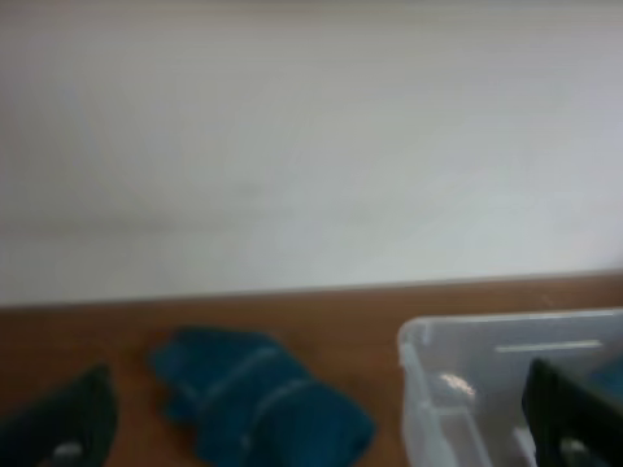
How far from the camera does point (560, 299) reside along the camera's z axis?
602 mm

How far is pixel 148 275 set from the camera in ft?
1.933

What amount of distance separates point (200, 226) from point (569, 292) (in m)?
0.541

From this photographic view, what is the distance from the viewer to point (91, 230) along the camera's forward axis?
54.0 cm

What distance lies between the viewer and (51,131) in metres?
0.464

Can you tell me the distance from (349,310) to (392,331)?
0.219 ft

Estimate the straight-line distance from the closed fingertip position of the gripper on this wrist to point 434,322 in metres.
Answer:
0.313

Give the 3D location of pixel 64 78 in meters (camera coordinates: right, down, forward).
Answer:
(-0.251, -0.158, 0.433)

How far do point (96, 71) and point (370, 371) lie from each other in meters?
0.447

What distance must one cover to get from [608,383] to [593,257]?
1.100 feet

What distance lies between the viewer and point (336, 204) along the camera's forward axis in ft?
1.788

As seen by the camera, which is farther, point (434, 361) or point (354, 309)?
point (354, 309)

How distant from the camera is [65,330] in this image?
0.565 m

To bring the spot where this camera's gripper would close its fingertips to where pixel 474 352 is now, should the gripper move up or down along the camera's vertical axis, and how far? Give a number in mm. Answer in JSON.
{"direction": "down", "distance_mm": 81}

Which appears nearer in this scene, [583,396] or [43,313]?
[583,396]

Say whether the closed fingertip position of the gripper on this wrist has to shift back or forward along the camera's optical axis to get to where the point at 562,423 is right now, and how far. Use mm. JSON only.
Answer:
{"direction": "back", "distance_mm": 17}

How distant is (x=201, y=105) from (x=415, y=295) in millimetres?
386

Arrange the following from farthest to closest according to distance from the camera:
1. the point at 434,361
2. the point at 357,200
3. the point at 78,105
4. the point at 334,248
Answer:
the point at 334,248, the point at 357,200, the point at 78,105, the point at 434,361

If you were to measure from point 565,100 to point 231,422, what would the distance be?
509mm

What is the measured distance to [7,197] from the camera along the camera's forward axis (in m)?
0.506

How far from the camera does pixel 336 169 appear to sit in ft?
1.689

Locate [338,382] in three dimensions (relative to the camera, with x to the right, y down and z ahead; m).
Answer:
(0.032, 0.176, 0.496)

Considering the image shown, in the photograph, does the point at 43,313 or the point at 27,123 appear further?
the point at 43,313

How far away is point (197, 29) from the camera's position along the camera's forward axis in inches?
16.32

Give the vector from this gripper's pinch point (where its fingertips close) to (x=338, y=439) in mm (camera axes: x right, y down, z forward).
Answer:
(22, 150, 280)

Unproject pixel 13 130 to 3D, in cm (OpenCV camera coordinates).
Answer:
(-32.1, -11.1, 46.1)

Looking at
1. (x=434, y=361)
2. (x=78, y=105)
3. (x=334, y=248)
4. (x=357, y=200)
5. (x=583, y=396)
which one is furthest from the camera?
(x=334, y=248)
